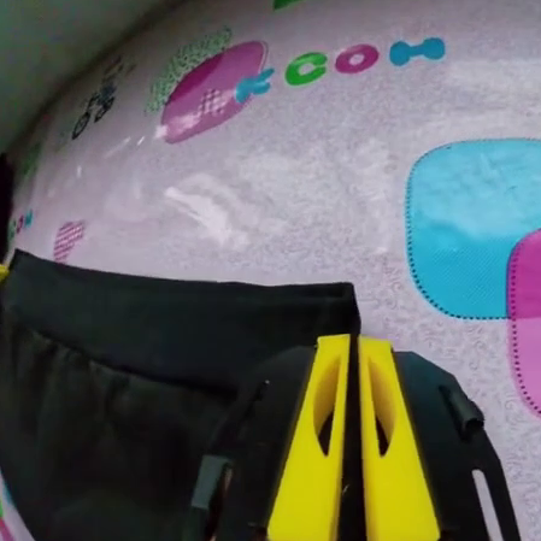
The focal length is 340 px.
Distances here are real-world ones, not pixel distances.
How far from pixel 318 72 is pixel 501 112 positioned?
0.517ft

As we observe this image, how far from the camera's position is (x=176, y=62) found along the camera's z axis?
0.417 metres

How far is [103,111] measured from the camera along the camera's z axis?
1.644 feet

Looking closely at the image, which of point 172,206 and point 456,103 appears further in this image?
point 172,206

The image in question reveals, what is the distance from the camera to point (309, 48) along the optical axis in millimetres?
293

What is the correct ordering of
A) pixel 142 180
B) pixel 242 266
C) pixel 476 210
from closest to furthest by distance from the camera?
pixel 476 210, pixel 242 266, pixel 142 180

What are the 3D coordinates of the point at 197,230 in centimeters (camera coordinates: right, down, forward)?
(-6.4, -3.5, 29.8)

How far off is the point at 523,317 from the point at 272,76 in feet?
0.968

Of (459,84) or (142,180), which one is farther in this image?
(142,180)

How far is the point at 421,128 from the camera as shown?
214mm

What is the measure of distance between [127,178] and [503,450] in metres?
0.442

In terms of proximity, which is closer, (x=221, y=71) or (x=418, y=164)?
(x=418, y=164)

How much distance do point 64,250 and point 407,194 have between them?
0.447 metres

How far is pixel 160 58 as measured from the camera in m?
0.450

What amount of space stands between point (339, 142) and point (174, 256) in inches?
6.66

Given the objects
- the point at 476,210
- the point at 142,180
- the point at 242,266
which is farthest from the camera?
the point at 142,180

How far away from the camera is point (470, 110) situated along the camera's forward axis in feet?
0.653

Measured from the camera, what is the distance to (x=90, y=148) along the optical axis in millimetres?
481

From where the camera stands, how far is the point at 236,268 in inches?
10.35

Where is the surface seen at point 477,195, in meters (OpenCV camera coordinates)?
(0.125, -0.052, 0.183)

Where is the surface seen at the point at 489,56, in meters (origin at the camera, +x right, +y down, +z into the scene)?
(0.154, -0.177, 0.201)

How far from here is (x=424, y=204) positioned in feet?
0.655

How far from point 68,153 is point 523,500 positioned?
0.728 metres
